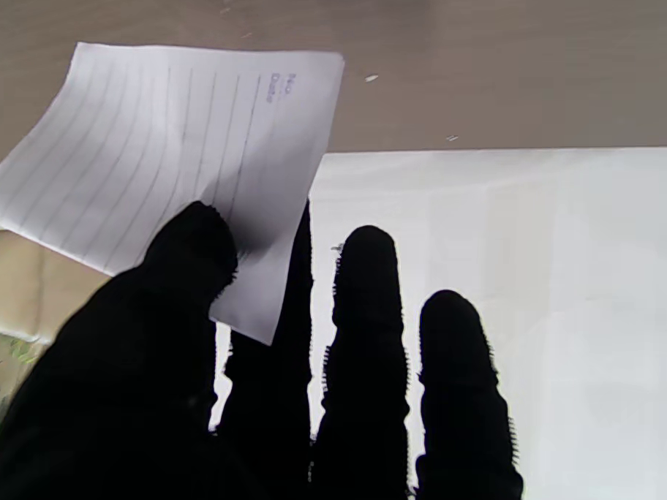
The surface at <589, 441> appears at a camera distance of 32.9 cm.
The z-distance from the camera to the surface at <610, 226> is 35.0 cm.
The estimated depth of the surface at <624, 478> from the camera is 31.9 cm.
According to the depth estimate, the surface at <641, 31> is 21.7 cm from the camera.
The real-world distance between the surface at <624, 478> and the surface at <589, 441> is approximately 2.9 cm.
